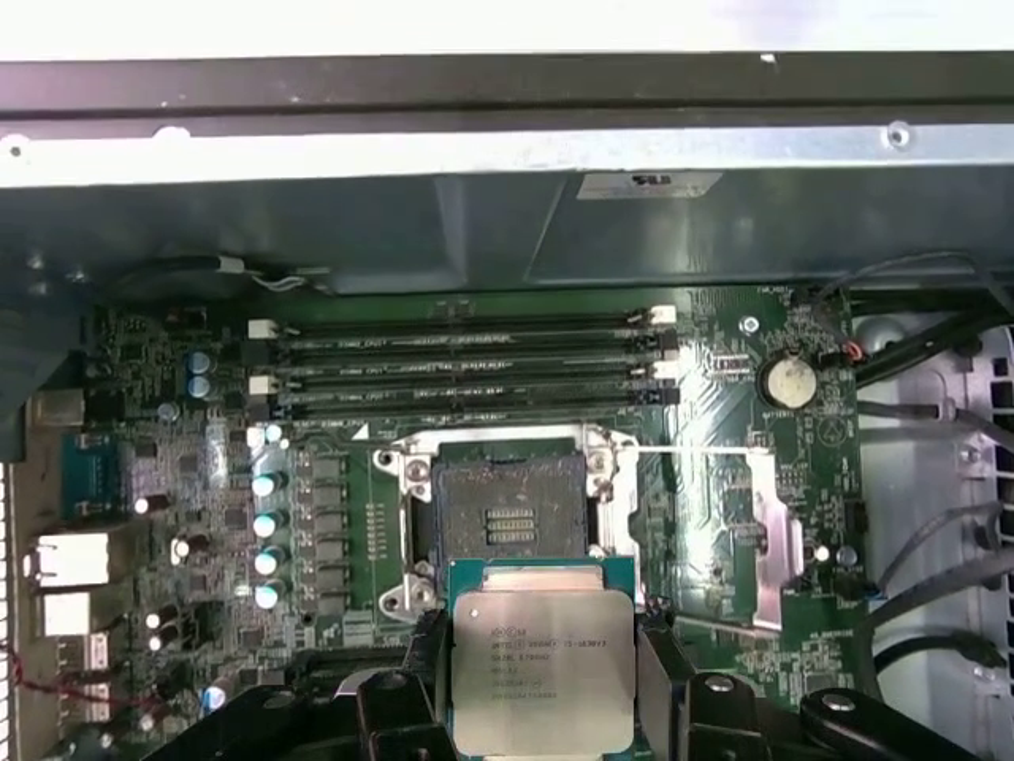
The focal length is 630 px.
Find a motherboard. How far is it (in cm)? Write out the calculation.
Position in the image: (287, 460)
Endpoints: (52, 532), (860, 478)
Apparent size = sqrt((860 - 52)**2 + (532 - 478)**2) = 810 px
Physical size ~ 30.2 cm
Distance = focal length * physical size / apparent size = 630 * 30.2 / 810 = 23.5 cm
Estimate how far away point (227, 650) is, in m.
0.238
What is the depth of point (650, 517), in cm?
24.8
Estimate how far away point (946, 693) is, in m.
0.265
